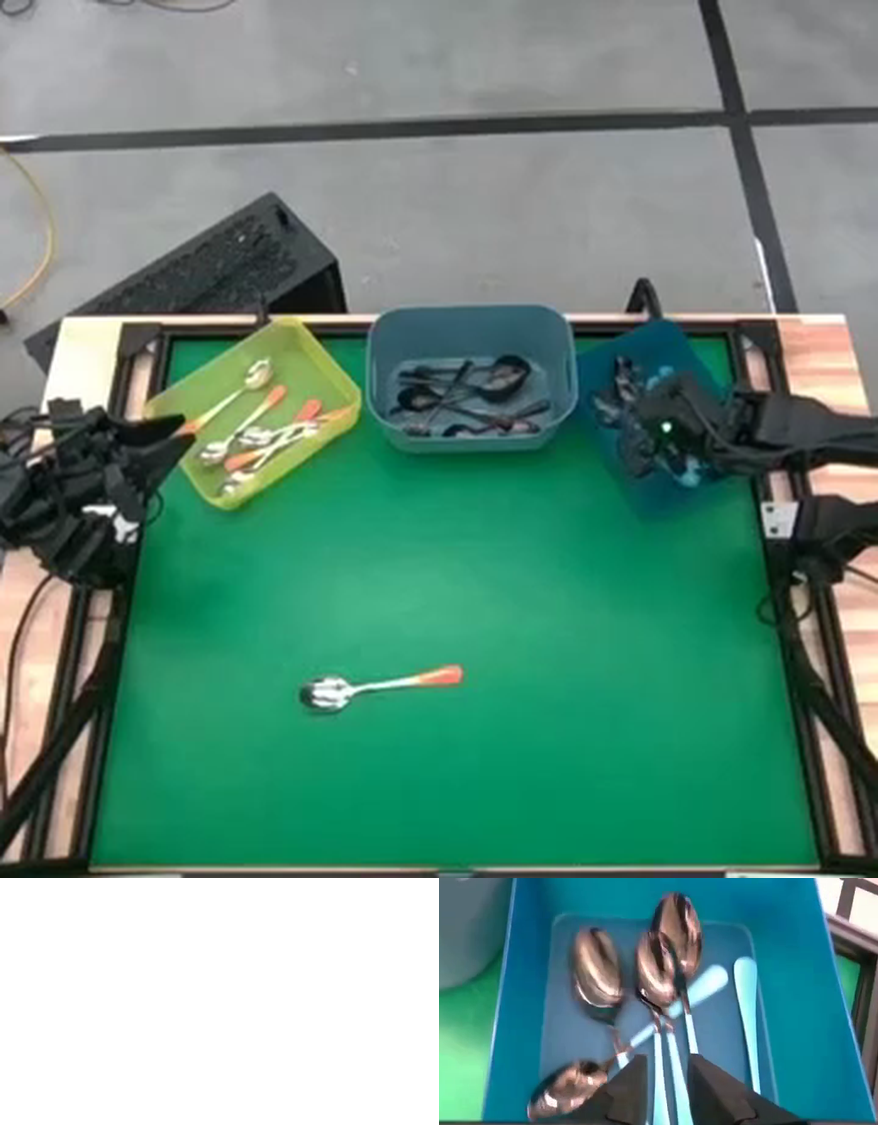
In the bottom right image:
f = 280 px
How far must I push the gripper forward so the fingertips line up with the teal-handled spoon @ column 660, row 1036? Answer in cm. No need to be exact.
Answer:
9 cm
